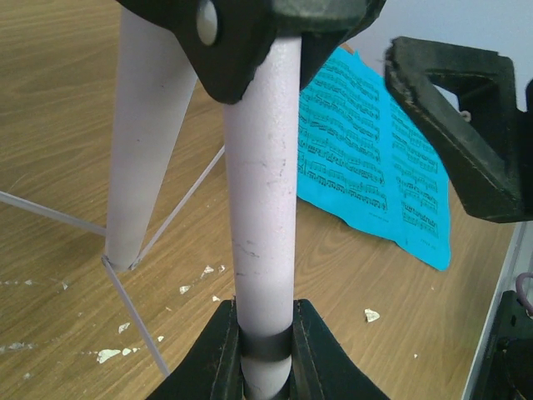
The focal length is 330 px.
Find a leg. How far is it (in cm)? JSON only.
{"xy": [261, 124], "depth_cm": 5.7}
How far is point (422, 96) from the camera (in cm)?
10.0
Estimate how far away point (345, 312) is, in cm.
30.5
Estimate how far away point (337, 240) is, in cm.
33.8
